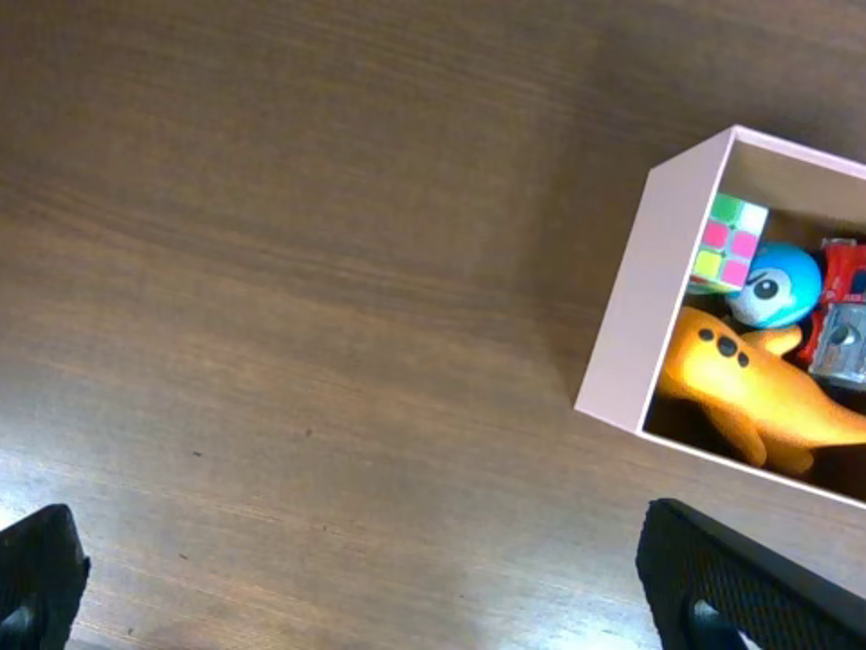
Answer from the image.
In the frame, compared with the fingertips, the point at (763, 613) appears lower.
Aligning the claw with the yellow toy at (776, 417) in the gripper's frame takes 257 millimeters to the right and 141 millimeters down.
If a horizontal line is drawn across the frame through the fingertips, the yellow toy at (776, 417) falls above it.
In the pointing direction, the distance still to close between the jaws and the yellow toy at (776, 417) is 233 millimeters.
